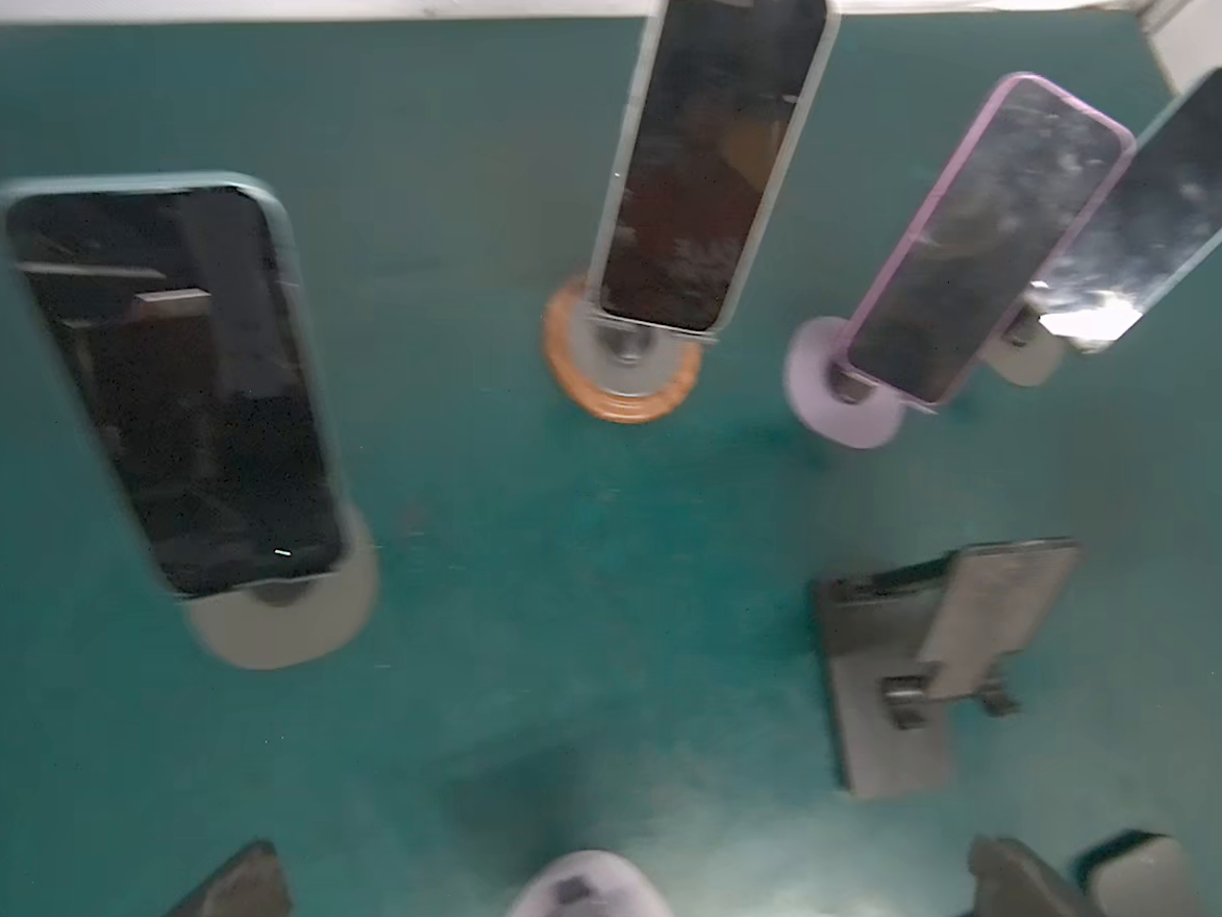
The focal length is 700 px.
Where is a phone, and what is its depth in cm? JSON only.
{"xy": [741, 28], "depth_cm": 27.4}
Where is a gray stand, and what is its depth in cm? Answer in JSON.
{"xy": [282, 623], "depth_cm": 33.5}
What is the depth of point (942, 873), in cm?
38.5
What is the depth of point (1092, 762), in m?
0.426
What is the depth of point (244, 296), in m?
0.216
